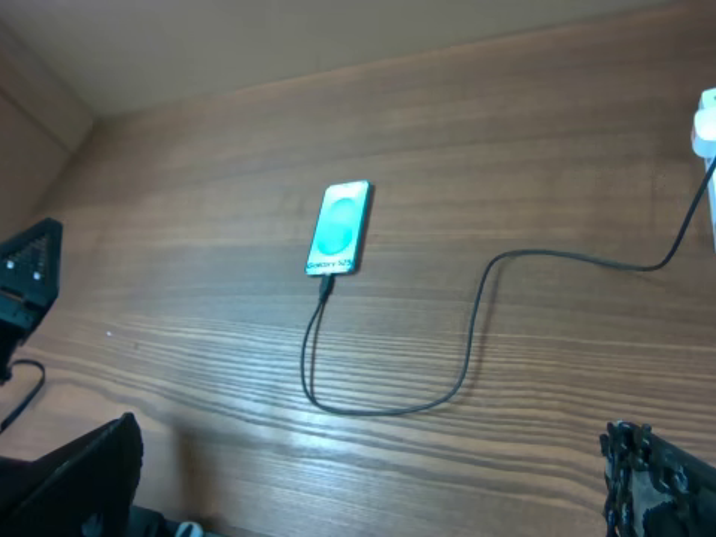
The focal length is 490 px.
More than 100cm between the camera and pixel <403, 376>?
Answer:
No.
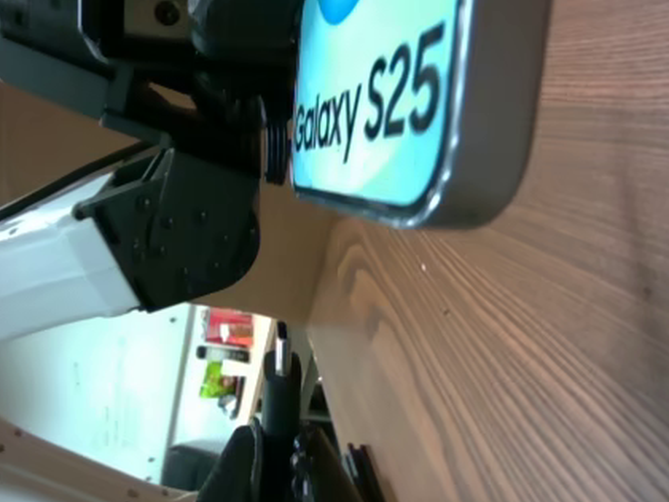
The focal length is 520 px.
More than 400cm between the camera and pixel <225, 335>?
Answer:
No.
